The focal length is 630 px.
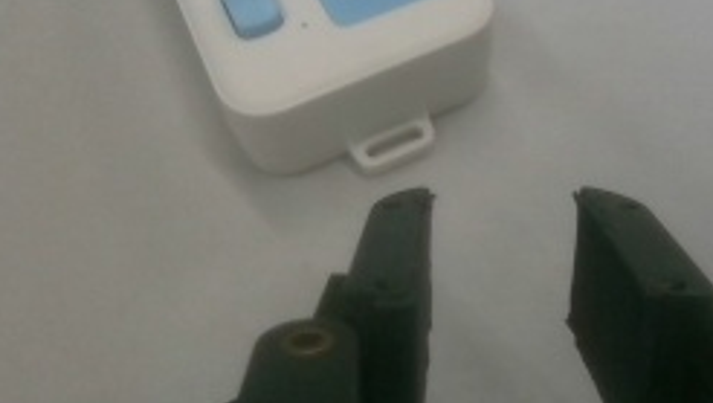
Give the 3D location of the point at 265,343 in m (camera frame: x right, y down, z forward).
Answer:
(-0.010, 0.016, 0.072)

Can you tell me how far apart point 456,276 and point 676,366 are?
3.35 inches

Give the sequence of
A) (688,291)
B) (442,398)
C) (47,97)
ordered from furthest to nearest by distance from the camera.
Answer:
(47,97) > (442,398) > (688,291)

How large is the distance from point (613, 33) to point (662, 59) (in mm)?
17

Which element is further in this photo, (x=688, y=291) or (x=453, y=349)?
(x=453, y=349)

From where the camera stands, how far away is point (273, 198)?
0.553 feet

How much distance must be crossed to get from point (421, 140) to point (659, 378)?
10.4 cm

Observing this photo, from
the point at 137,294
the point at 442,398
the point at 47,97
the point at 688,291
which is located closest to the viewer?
the point at 688,291

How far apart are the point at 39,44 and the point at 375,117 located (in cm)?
11.1

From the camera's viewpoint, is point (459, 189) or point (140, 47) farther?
point (140, 47)

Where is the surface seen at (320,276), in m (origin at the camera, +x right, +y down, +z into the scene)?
(-0.008, 0.018, 0.157)

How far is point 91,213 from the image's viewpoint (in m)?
0.17

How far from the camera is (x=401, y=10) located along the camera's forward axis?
15.3 centimetres

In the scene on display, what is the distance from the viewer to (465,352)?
144 mm

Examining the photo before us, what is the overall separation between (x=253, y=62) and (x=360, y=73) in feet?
0.08

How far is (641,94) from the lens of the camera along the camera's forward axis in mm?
169

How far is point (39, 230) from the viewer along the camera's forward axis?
6.79 inches

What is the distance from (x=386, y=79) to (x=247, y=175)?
0.05 m

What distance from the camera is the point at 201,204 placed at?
170 mm

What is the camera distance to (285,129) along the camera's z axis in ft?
0.50

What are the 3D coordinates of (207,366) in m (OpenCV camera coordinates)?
(-0.033, 0.038, 0.150)

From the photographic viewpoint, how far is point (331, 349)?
2.74 inches
